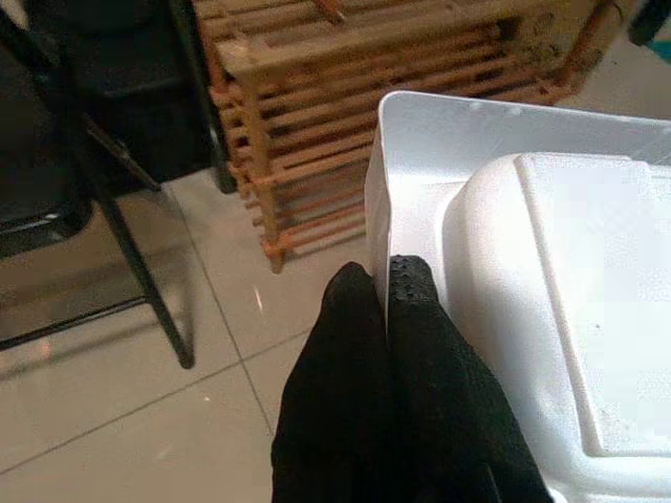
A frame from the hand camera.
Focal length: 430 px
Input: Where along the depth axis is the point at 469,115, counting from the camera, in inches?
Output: about 4.4 in
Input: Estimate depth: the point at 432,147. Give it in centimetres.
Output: about 12.3 cm
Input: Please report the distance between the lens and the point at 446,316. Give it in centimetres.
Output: about 7.6 cm
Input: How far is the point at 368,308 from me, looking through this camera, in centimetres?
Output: about 7.2 cm
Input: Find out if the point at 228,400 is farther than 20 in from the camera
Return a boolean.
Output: true
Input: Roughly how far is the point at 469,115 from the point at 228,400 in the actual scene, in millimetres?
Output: about 695 mm
